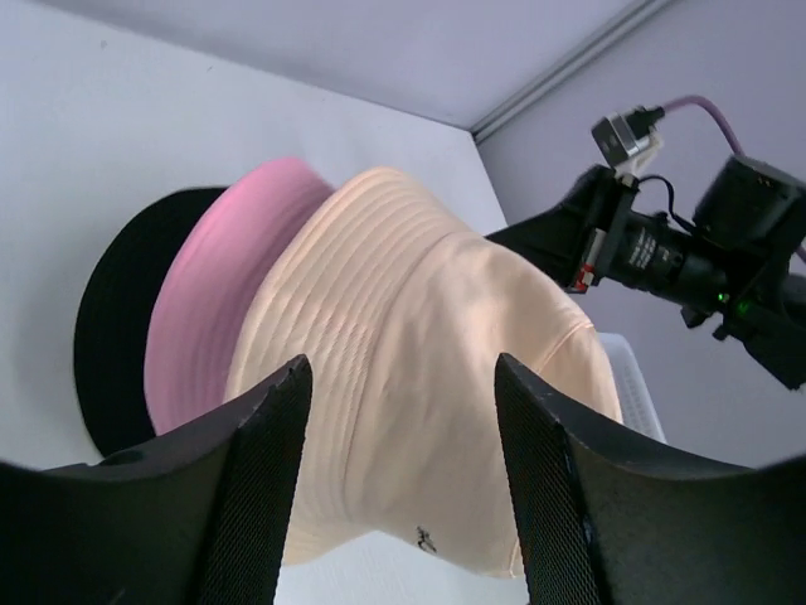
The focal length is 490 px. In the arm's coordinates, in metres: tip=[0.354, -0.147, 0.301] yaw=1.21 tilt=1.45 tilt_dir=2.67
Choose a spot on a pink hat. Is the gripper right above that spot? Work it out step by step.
Pink hat: pixel (215, 304)
Going straight down, the gripper lands at: (127, 493)
Offset right in the picture ≈ -0.024 m (measured parallel to the ground, though from here the point appears right of the landing spot)
Offset up in the picture ≈ 0.061 m
Picture right, in the arm's axes = (cos(yaw), sin(yaw)) = (cos(1.21), sin(1.21)) = (0.353, 0.936)
Picture up, in the arm's axes = (-sin(yaw), cos(yaw)) = (-0.936, 0.353)
Move = offset right × picture right + offset up × picture up = -0.024 × (0.353, 0.936) + 0.061 × (-0.936, 0.353) = (-0.066, -0.001) m
Target = tip + move = (0.354, -0.147) + (-0.066, -0.001) = (0.288, -0.148) m
Distance to move = √((-0.066)² + (-0.001)²) = 0.066 m
Lined up (within 0.02 m)? 0.066 ≥ 0.02, so no
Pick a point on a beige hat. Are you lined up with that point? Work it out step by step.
Beige hat: pixel (403, 290)
Going straight down, the gripper lands at: (127, 493)
Offset right in the picture ≈ 0.040 m
Offset up in the picture ≈ 0.066 m
Picture right, in the arm's axes = (cos(yaw), sin(yaw)) = (cos(1.21), sin(1.21)) = (0.353, 0.936)
Picture up, in the arm's axes = (-sin(yaw), cos(yaw)) = (-0.936, 0.353)
Move = offset right × picture right + offset up × picture up = 0.040 × (0.353, 0.936) + 0.066 × (-0.936, 0.353) = (-0.048, 0.061) m
Target = tip + move = (0.354, -0.147) + (-0.048, 0.061) = (0.306, -0.086) m
Distance to move = √((-0.048)² + 0.061²) = 0.078 m
Lined up (within 0.02 m)? 0.078 ≥ 0.02, so no
